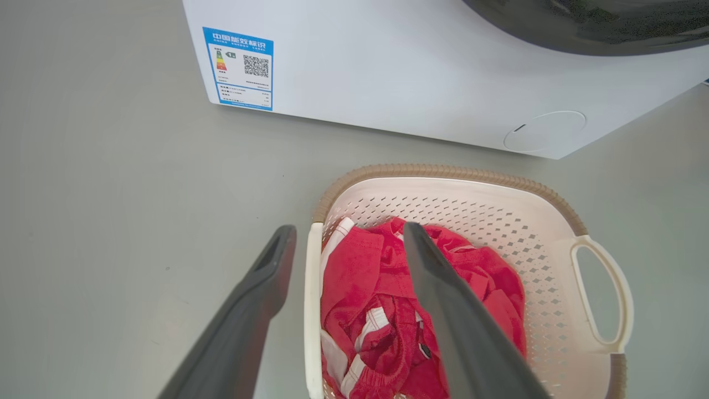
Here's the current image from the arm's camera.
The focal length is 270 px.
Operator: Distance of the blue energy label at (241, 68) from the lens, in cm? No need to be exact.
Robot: Approx. 29 centimeters.
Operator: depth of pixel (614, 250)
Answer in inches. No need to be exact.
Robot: Approx. 20 inches.
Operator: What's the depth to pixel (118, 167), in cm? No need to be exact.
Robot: Approx. 34 centimeters.
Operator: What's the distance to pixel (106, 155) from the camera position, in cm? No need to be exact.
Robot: Approx. 34 centimeters.
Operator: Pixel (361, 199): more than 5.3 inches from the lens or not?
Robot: Yes.
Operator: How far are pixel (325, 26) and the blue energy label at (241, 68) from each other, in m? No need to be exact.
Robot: Approx. 0.11 meters.
